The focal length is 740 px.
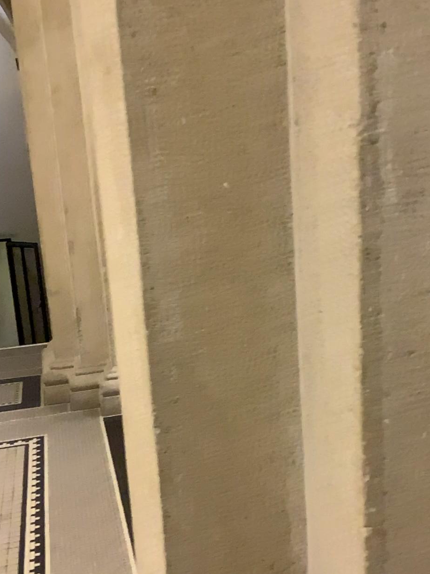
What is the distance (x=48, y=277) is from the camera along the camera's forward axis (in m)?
4.79

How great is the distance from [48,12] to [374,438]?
4.23 m

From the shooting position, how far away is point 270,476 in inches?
36.0

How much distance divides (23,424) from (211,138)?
3883mm

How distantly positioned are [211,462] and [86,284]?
3841mm

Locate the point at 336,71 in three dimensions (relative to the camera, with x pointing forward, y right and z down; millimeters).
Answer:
(701, 116, -204)

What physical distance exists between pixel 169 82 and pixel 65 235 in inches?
156

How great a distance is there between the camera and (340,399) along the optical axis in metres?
0.79

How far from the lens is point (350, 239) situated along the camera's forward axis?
2.33 ft

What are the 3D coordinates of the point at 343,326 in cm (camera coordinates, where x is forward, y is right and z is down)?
(75, 13, 4)

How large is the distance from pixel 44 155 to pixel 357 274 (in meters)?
4.13

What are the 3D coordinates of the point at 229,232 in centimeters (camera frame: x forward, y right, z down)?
(84, 2, -6)

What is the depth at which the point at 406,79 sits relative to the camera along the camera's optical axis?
2.20 ft

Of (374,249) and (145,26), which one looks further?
(145,26)

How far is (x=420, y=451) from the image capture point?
75 centimetres

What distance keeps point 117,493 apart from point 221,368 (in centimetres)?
273

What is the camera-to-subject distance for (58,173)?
15.0 ft

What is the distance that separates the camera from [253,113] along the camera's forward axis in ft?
2.70

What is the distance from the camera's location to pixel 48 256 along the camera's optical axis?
4.77 m
